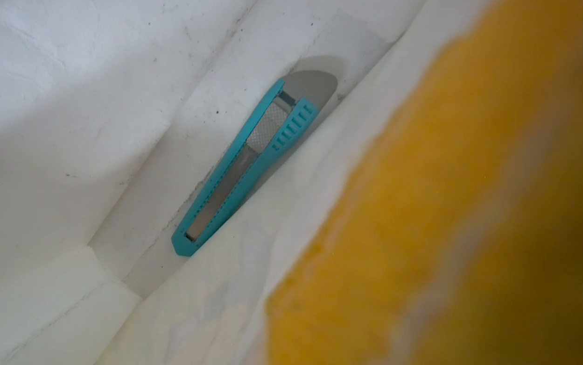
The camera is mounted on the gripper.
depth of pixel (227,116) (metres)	0.245
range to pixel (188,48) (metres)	0.224
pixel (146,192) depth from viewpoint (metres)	0.255
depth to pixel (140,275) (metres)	0.256
